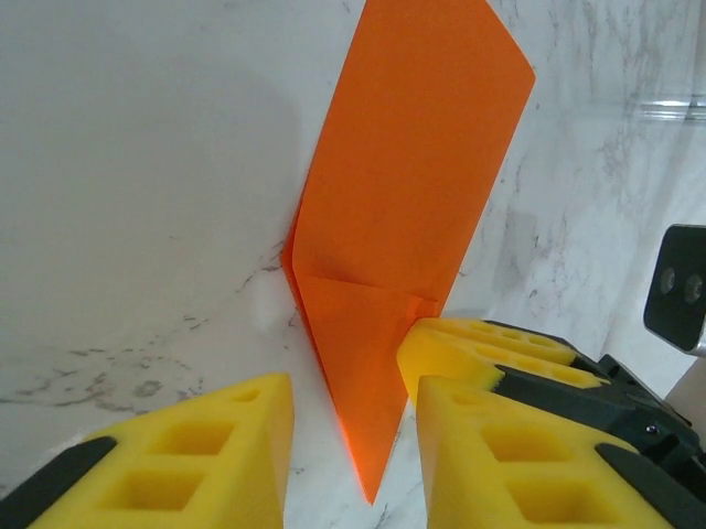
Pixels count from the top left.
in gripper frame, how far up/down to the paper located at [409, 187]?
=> You'd move 0.022 meters up.
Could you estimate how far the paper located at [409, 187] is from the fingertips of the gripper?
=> It measures 0.079 meters.
